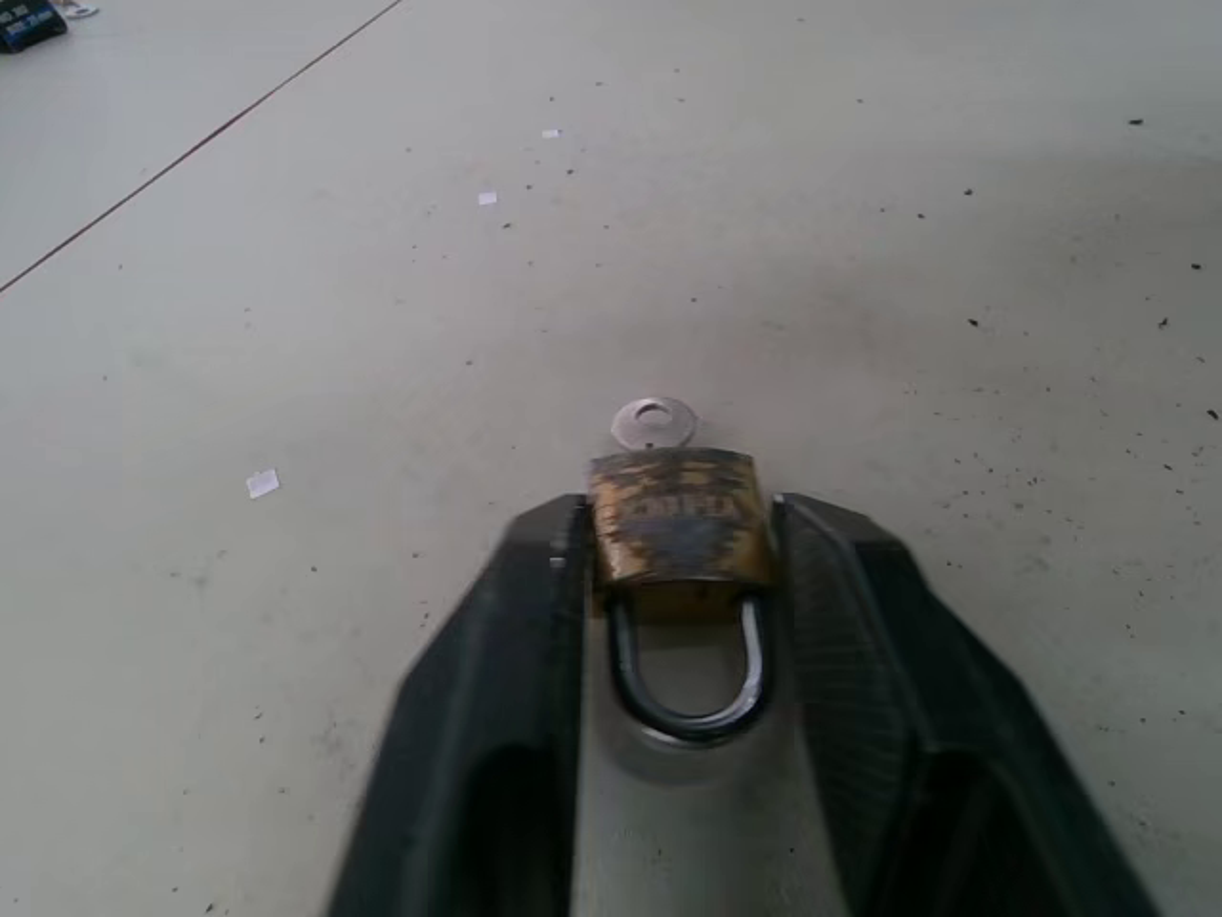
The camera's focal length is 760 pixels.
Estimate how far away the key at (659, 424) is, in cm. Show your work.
True size ≈ 1.4 cm
Endpoints: (611, 424), (695, 424)
Size in pixels = 695 − 611 = 84 px
Distance = focal length × true size ÷ size in pixels = 760 × 1.4 ÷ 84 = 12.7 cm
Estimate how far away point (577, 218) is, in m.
0.171
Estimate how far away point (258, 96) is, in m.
0.238
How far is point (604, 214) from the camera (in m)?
0.171
